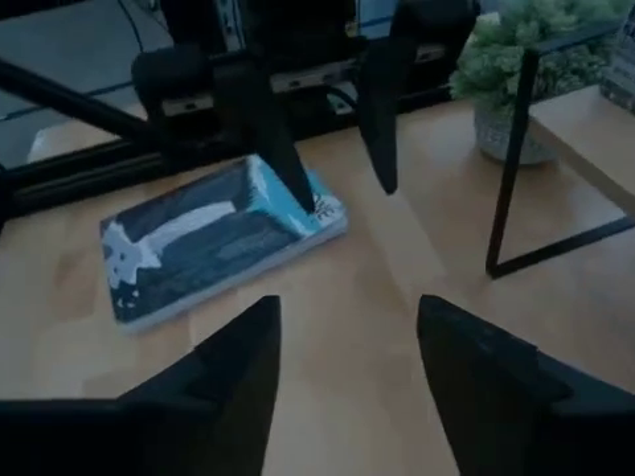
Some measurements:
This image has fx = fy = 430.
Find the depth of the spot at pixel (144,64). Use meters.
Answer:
0.217 meters
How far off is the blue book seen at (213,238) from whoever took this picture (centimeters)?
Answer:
39.7 centimeters
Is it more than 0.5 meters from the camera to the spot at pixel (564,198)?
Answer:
no
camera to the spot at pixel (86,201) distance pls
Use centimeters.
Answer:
47.5 centimeters
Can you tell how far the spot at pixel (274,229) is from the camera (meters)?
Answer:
0.391 meters
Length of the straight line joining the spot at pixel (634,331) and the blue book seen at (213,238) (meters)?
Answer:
0.337 meters
